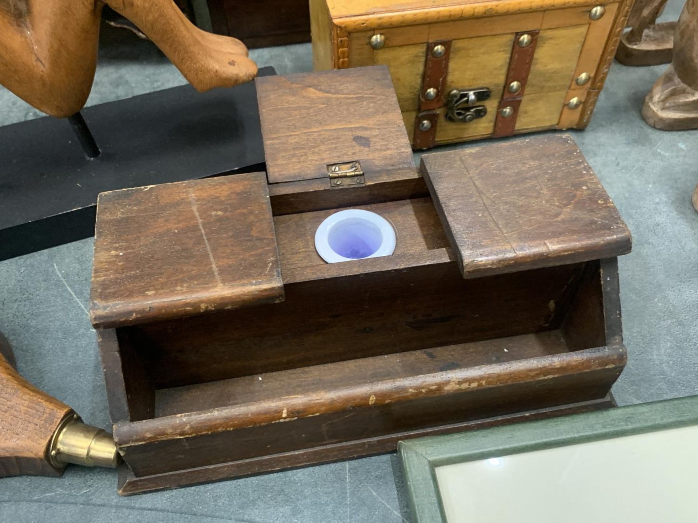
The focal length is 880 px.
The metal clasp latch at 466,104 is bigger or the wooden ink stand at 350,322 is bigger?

the wooden ink stand

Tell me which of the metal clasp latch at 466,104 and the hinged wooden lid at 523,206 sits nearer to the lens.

the hinged wooden lid

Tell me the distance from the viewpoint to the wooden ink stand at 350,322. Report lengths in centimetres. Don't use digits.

forty-eight centimetres

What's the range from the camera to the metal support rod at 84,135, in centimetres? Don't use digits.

fifty-eight centimetres

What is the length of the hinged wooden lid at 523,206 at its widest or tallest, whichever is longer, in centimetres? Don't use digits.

ten centimetres

